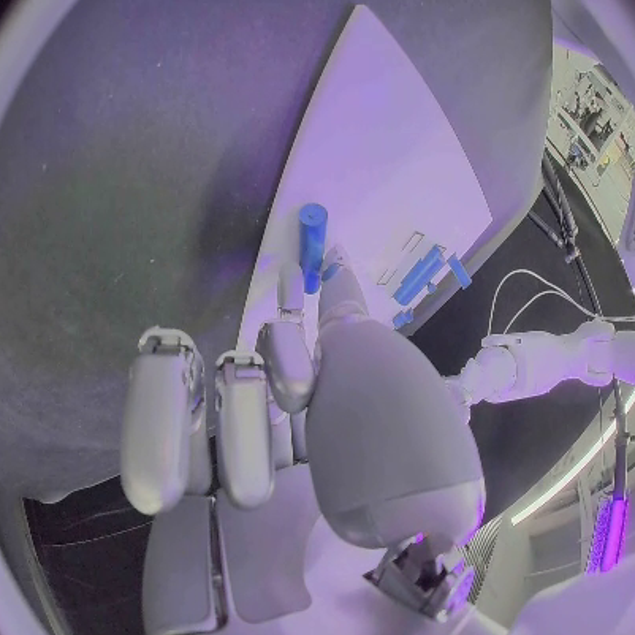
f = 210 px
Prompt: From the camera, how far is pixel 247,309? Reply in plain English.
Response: From the lens, pixel 247,309 is about 14.2 centimeters away.

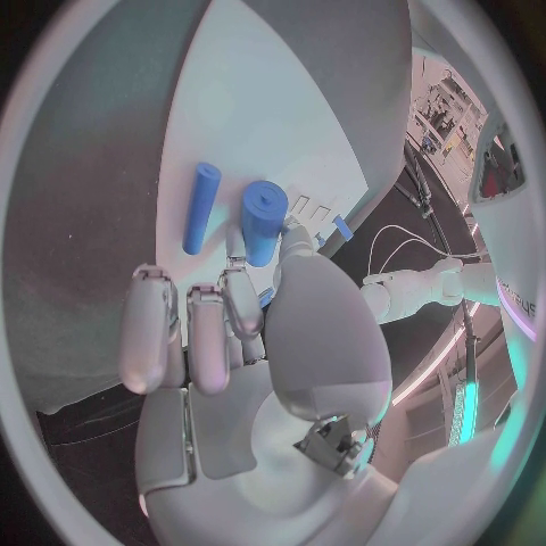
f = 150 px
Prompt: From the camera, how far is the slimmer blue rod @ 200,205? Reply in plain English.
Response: From the lens, the slimmer blue rod @ 200,205 is about 7.6 centimeters away.

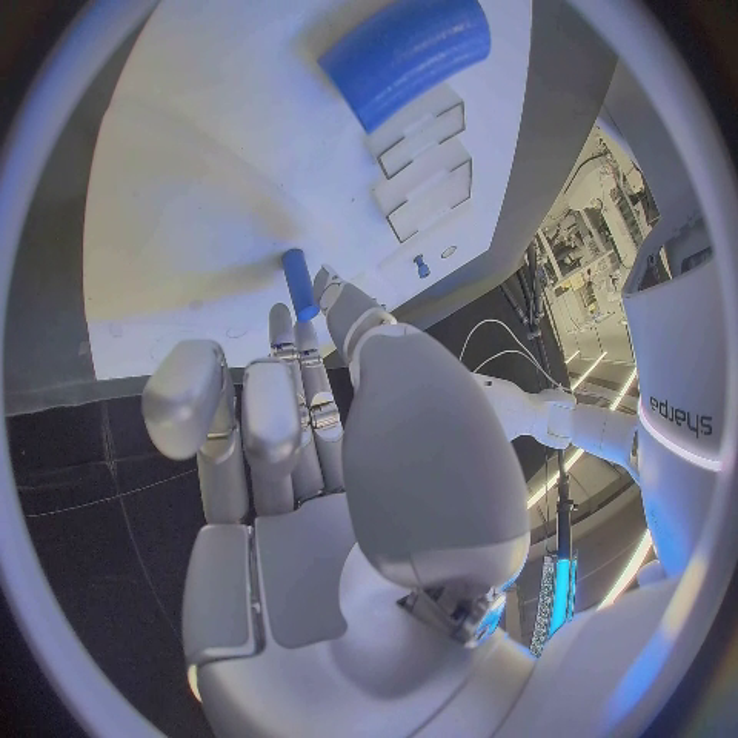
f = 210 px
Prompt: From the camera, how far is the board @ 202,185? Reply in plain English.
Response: From the lens, the board @ 202,185 is about 6.7 centimeters away.

